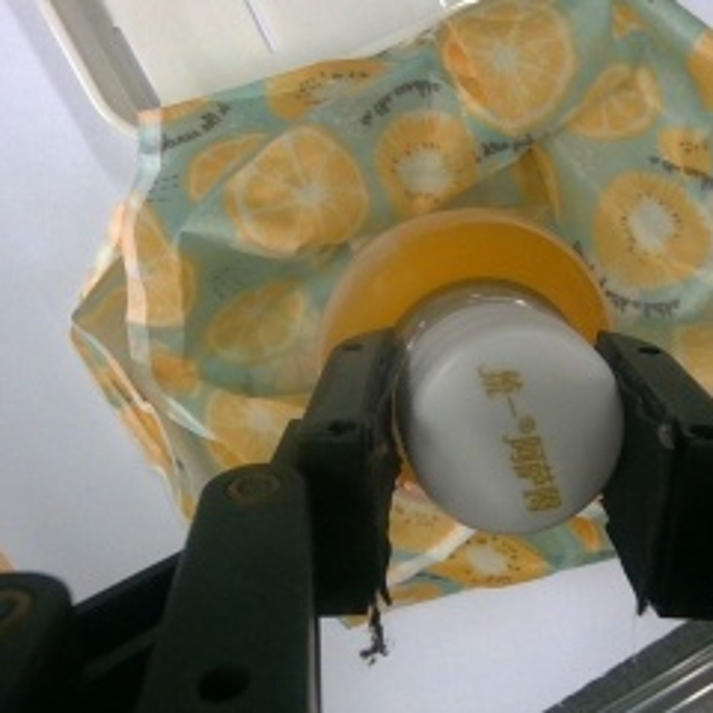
Q1. To move the white cap at <506, 402> to the centre of the picture, should it be slid right or left?
A1. left

Q2. Which image half, right or left, should the arm drop a lid in so it is on the other side from the part of the fruit-print cloth at <580, 111>?
A2. left

